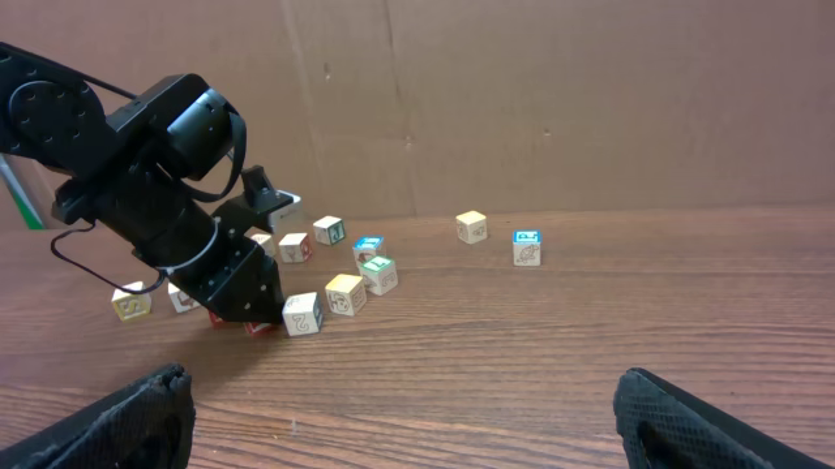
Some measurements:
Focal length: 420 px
(1) In the left-right direction, how far is the numbered cube seen at column 526, row 239 from the fingers (meters)?
Solution: Right 0.124m.
(2) How far does the numbered cube seen at column 526, row 239 lie from the point of view of this shot (meters)?
Solution: Roughly 0.475m.
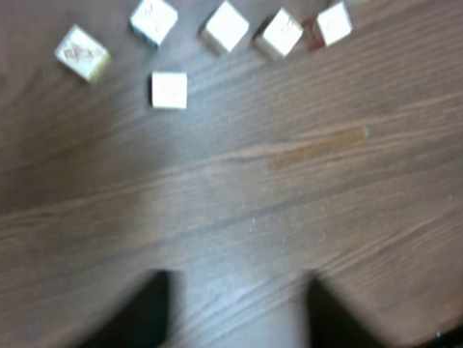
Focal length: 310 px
(3) In the left-right direction, how far is the numbered cube seen at column 279, row 37 from the fingers (meters)?
Solution: Right 0.048m.
(4) How far does the numbered cube seen at column 279, row 37 lie from the point of view of this shot (meters)?
Solution: Roughly 0.292m.
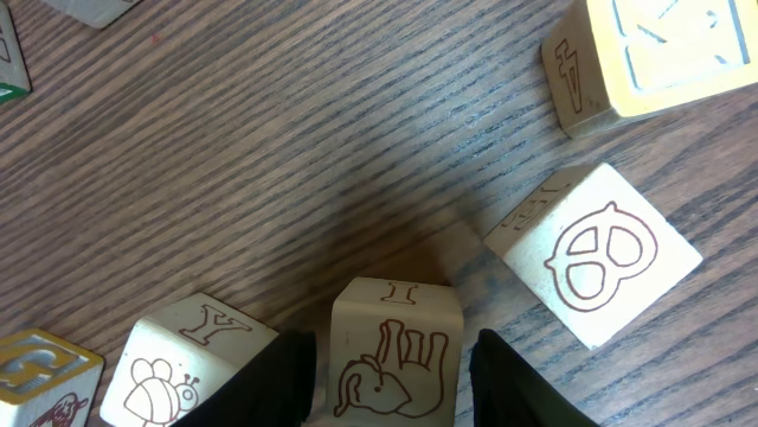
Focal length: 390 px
(5) In the left-right direction, how far is the numbered cube seen at column 643, row 55 from the fingers (meters)?
Solution: Right 0.054m.
(6) How far does the numbered cube seen at column 643, row 55 lie from the point of view of this shot (meters)?
Solution: Roughly 0.077m.
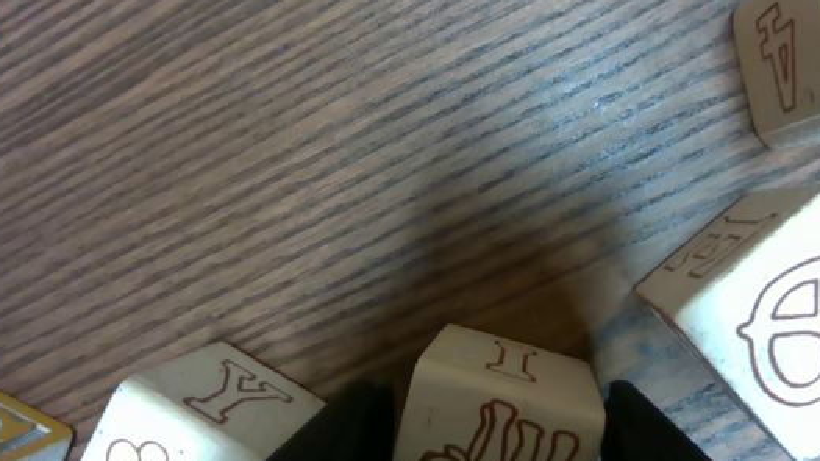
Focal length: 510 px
(7) In the left-right direction, how far is the numbered cube seen at column 809, row 314 from the fingers (meters)?
Solution: Right 0.048m.
(8) How far does the lettered cube seen at column 25, row 439 lie from the point of view of this shot (meters)?
Solution: Roughly 0.111m.
